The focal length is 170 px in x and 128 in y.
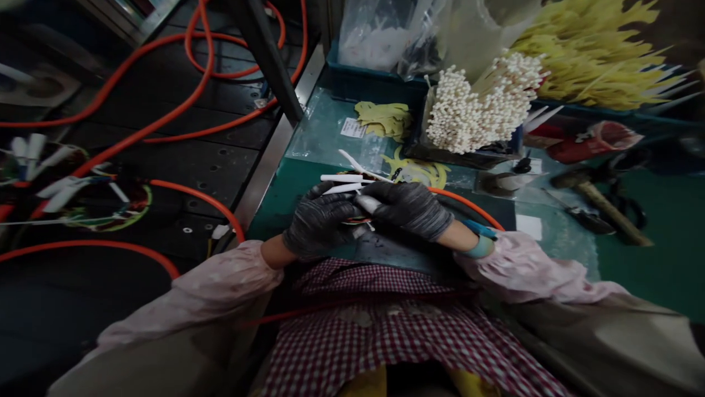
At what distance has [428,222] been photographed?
0.667ft

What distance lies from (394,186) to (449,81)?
22.0 centimetres

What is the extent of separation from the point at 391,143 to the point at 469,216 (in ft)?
0.850

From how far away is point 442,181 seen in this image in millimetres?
366

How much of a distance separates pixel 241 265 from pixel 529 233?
0.523 meters

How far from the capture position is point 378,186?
0.219 meters

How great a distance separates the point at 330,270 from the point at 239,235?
0.228 meters

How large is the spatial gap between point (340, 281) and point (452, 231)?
11.30 inches

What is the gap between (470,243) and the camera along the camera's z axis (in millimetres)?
205

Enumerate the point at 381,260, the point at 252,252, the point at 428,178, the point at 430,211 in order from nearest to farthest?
1. the point at 430,211
2. the point at 252,252
3. the point at 381,260
4. the point at 428,178

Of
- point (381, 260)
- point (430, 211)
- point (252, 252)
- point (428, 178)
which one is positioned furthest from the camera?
point (428, 178)

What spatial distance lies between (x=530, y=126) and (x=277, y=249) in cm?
57.5

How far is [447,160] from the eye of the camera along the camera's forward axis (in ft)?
1.226

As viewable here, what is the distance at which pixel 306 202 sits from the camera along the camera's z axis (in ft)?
0.829

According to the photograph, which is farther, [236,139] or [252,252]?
[236,139]

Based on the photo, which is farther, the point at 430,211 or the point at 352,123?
the point at 352,123

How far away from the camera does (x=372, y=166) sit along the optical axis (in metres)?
0.366

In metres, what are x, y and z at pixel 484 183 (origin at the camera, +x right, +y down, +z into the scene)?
(0.278, -0.043, 0.371)

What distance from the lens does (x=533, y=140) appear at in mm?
386

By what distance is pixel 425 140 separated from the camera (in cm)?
30.5

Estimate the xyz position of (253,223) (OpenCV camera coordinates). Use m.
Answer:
(-0.189, 0.062, 0.330)

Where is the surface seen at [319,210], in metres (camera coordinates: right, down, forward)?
(-0.045, 0.021, 0.236)

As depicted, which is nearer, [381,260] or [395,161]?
[381,260]
